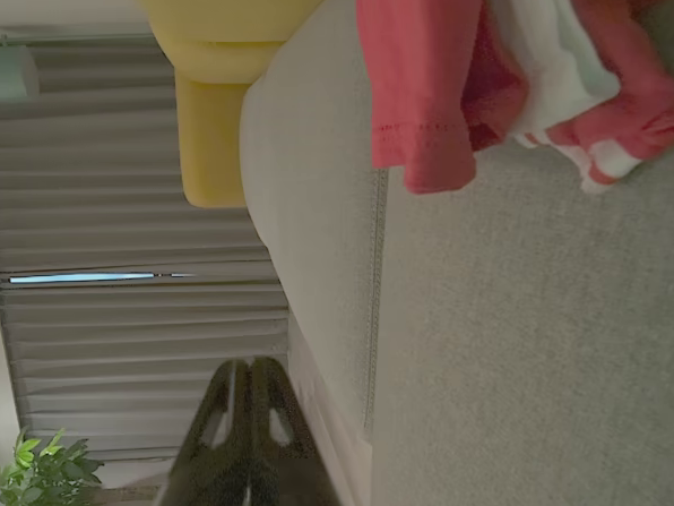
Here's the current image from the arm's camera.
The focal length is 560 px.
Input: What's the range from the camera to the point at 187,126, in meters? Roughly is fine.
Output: 2.72
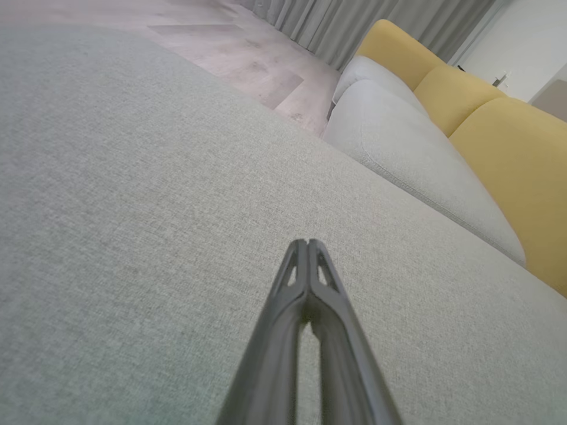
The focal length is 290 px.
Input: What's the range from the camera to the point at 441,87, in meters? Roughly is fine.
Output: 1.95
